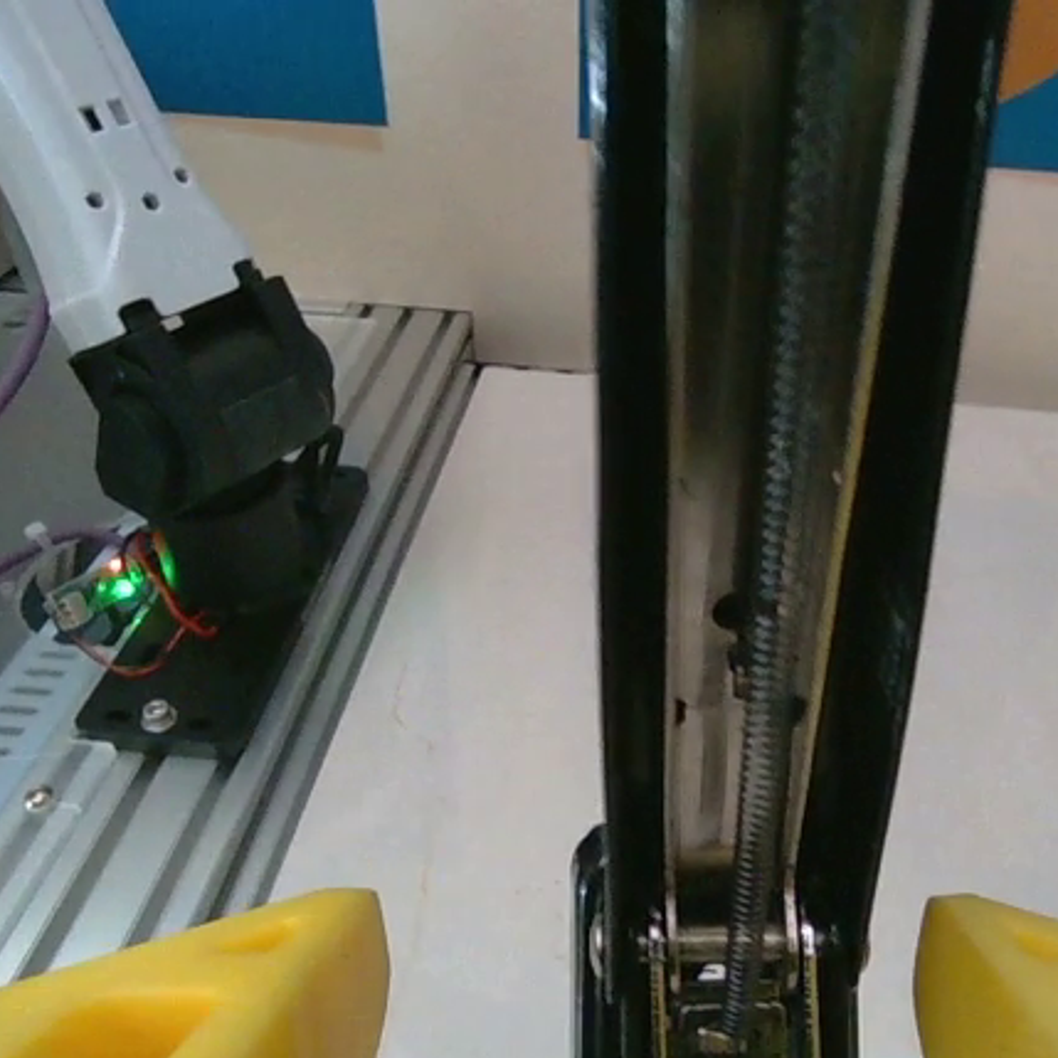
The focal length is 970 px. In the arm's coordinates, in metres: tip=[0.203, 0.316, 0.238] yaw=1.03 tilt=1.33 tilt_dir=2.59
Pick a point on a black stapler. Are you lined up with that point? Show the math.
Black stapler: pixel (780, 494)
Where the gripper would land, going straight down: (652, 938)
Offset right in the image ≈ 0.004 m
Offset up in the image ≈ 0.003 m
Image right, in the arm's axes = (cos(yaw), sin(yaw)) = (cos(1.03), sin(1.03)) = (0.515, 0.857)
Image up, in the arm's axes = (-sin(yaw), cos(yaw)) = (-0.857, 0.515)
Move = offset right × image right + offset up × image up = 0.004 × (0.515, 0.857) + 0.003 × (-0.857, 0.515) = (-0.001, 0.005) m
Goal = tip + move = (0.203, 0.316) + (-0.001, 0.005) = (0.202, 0.321) m
Distance to move = √((-0.001)² + 0.005²) = 0.005 m
Lined up (within 0.02 m)? 0.005 < 0.02, so yes
